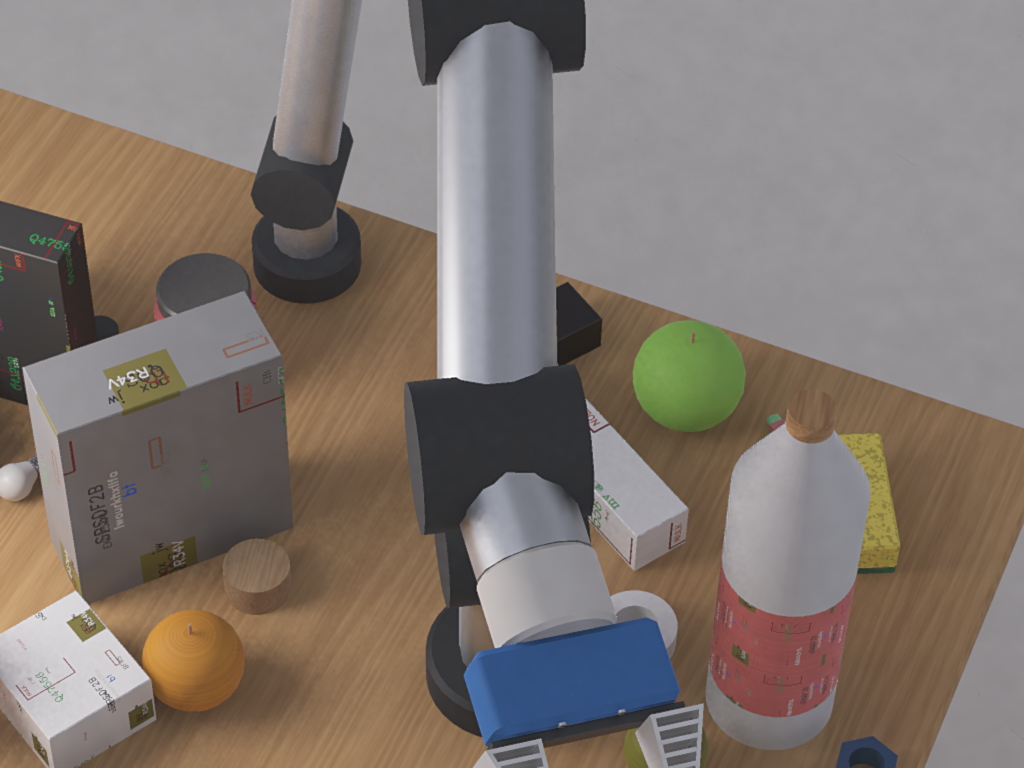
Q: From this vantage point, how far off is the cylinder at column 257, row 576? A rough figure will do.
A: 2.1 m
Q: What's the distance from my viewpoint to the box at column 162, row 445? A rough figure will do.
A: 2.0 m
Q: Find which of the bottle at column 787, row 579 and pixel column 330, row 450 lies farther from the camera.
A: pixel column 330, row 450
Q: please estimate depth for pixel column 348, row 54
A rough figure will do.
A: 2.1 m
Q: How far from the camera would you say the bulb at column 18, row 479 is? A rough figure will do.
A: 2.1 m
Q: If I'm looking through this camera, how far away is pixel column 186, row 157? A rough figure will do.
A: 2.4 m
